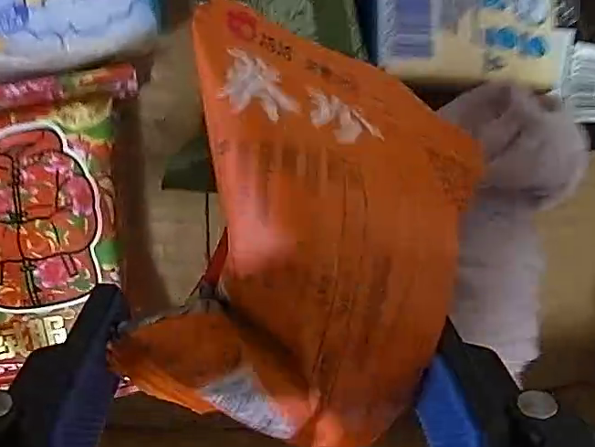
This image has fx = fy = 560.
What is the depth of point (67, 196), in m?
0.167
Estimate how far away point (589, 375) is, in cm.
21.0
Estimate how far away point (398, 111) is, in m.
0.113
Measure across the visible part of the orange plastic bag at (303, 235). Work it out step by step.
Real size ≈ 7.5 cm
Edges: (257, 428), (346, 56)
Size in the image = √((346 - 257)² + (428 - 56)²) = 382 px
